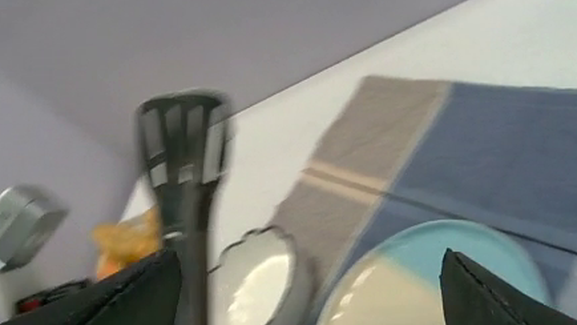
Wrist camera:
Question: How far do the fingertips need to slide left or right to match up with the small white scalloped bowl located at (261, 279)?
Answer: Roughly 7.3 cm left.

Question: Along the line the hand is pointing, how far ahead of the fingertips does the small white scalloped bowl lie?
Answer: 22.0 cm along the approach axis.

